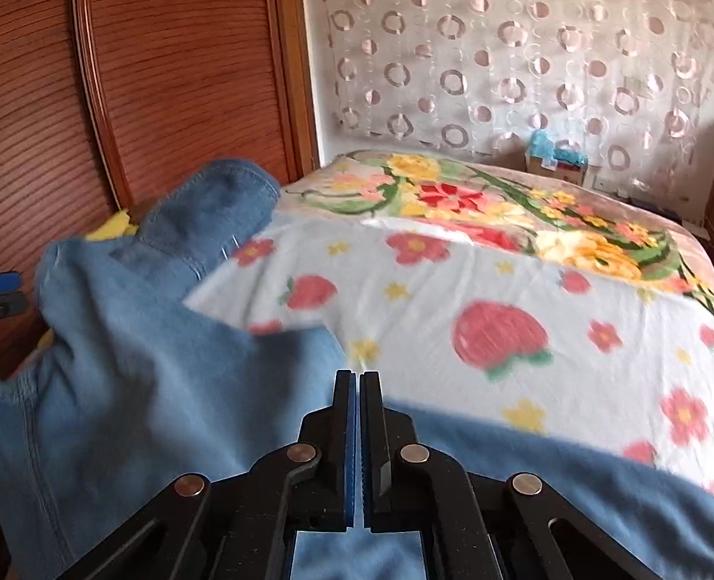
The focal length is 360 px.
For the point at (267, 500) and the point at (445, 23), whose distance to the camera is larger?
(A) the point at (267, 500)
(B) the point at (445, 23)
B
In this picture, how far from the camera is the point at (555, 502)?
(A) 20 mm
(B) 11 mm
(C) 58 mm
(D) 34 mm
C
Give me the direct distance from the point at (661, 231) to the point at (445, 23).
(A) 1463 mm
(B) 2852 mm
A
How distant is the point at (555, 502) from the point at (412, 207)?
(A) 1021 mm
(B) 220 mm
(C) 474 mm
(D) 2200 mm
A
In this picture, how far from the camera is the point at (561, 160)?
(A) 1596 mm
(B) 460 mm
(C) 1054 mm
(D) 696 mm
A
